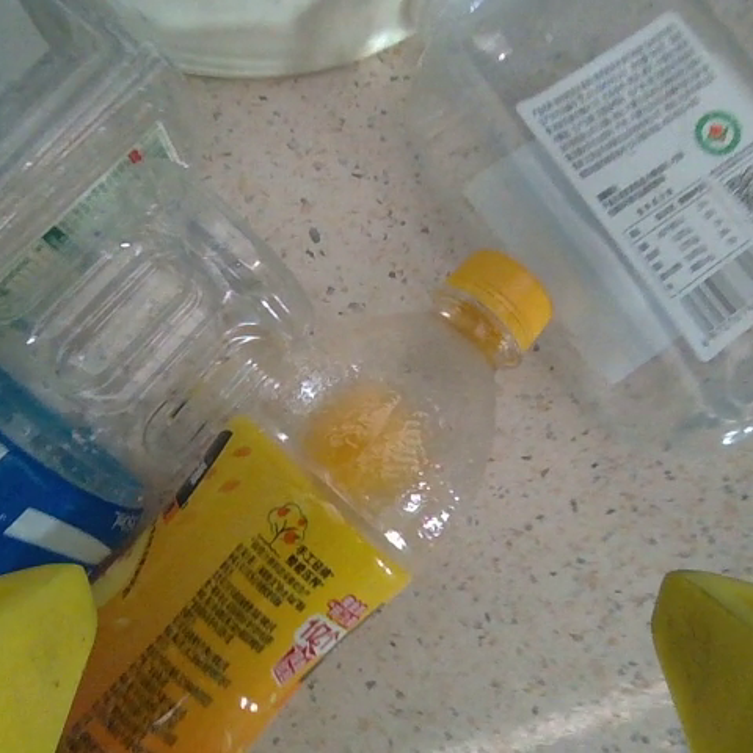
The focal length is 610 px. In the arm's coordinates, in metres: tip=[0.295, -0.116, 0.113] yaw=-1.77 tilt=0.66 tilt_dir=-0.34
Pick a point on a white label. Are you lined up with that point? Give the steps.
White label: at (647, 204)
Where the gripper would land if lowered straight down: (351, 566)
Offset right in the image: about 0.079 m
Offset up in the image: about 0.093 m
Image right, in the arm's axes = (cos(yaw), sin(yaw)) = (cos(-1.77), sin(-1.77)) = (-0.198, -0.980)
Image up, in the arm's axes = (-sin(yaw), cos(yaw)) = (0.980, -0.198)
Move = offset right * image right + offset up * image up = 0.079 * (-0.198, -0.980) + 0.093 * (0.980, -0.198) = (0.075, -0.096) m
New position = tip + move = (0.295, -0.116) + (0.075, -0.096) = (0.370, -0.212) m
Length of the move = sqrt(0.075^2 + (-0.096)^2) = 0.122 m
Lined up (within 0.02 m)? 0.122 >= 0.02, so no
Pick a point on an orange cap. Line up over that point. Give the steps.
Orange cap: at (499, 298)
Where the gripper would land if lowered straight down: (351, 566)
Offset right in the image: about 0.040 m
Offset up in the image: about 0.066 m
Image right, in the arm's axes = (cos(yaw), sin(yaw)) = (cos(-1.77), sin(-1.77)) = (-0.198, -0.980)
Image up, in the arm's axes = (-sin(yaw), cos(yaw)) = (0.980, -0.198)
Move = offset right * image right + offset up * image up = 0.040 * (-0.198, -0.980) + 0.066 * (0.980, -0.198) = (0.057, -0.052) m
New position = tip + move = (0.295, -0.116) + (0.057, -0.052) = (0.352, -0.168) m
Length of the move = sqrt(0.057^2 + (-0.052)^2) = 0.077 m
Lined up to begin with (within 0.02 m)? 0.077 >= 0.02, so no
